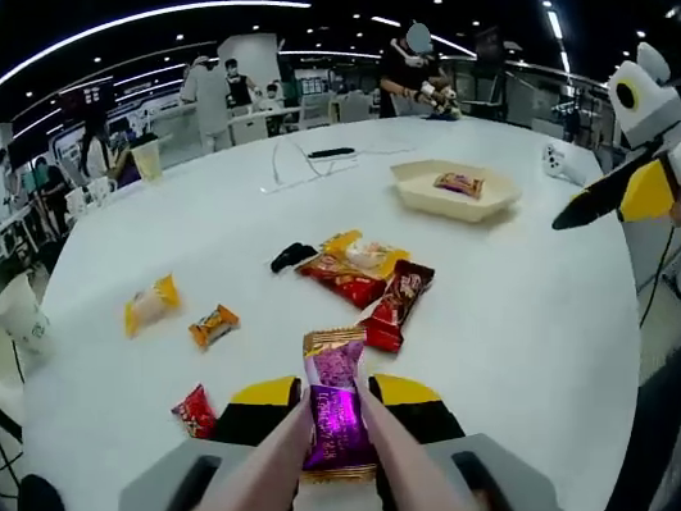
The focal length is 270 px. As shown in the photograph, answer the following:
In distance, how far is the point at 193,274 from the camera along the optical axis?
0.270m

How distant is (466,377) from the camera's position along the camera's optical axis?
15.8 centimetres

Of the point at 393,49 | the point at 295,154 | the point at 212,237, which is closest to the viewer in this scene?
the point at 212,237

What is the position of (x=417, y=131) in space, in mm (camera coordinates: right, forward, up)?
(309, 967, 491)

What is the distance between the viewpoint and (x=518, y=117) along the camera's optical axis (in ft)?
12.379

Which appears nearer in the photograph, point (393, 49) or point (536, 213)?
point (536, 213)

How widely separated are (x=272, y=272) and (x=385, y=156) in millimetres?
475

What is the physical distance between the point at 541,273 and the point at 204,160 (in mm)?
951

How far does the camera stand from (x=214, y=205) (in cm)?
43.3

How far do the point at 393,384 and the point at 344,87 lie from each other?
581.8 centimetres

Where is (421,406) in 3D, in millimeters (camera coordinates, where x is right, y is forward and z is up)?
(27, 76, -50)

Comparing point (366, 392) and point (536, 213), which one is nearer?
point (366, 392)

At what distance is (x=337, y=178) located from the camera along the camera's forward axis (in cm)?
49.8

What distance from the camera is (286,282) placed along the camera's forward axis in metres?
0.254

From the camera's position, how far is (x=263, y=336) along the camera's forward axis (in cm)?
20.0

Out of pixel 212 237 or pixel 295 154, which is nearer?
pixel 212 237

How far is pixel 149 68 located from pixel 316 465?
6.192 metres

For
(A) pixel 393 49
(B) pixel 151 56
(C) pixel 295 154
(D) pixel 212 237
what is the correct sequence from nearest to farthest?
(D) pixel 212 237 < (C) pixel 295 154 < (A) pixel 393 49 < (B) pixel 151 56

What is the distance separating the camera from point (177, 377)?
0.536 ft

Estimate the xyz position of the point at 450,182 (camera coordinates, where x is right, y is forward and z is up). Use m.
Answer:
(0.182, 0.410, 0.119)

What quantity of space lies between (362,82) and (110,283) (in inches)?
229.38

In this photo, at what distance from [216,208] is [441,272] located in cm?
36.4

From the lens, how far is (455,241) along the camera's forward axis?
11.69 inches
